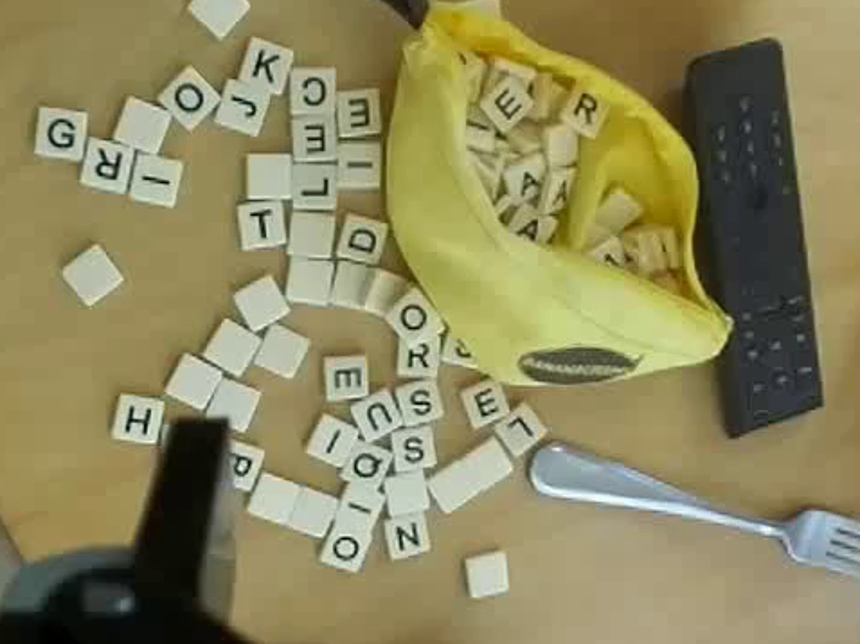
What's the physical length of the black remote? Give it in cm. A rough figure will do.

Looks like 17 cm.

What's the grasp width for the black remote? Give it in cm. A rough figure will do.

Roughly 5 cm.

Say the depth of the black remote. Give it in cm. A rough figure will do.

About 57 cm from the camera.

